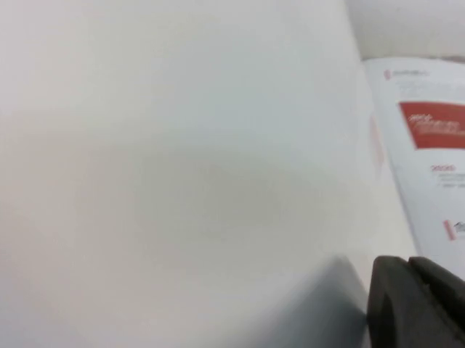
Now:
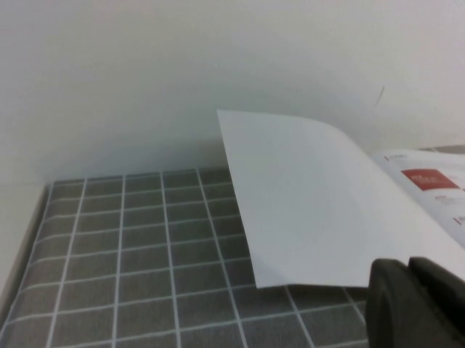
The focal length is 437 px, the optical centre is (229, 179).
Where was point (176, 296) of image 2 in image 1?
out of view
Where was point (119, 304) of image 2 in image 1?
out of view
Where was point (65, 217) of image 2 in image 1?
out of view
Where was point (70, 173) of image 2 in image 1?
out of view
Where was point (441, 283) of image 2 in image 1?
on the gripper
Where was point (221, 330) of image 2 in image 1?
out of view
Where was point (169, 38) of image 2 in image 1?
out of view
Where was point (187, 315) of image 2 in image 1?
out of view
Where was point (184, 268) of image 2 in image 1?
out of view
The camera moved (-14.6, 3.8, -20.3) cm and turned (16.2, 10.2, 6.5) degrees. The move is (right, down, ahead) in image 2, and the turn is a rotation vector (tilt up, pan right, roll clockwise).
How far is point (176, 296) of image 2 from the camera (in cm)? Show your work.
In image 1: out of view, so can't triangulate
Estimated depth ≈ 37.8 cm
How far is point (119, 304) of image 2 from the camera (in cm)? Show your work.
In image 1: out of view, so can't triangulate
Estimated depth ≈ 37.2 cm
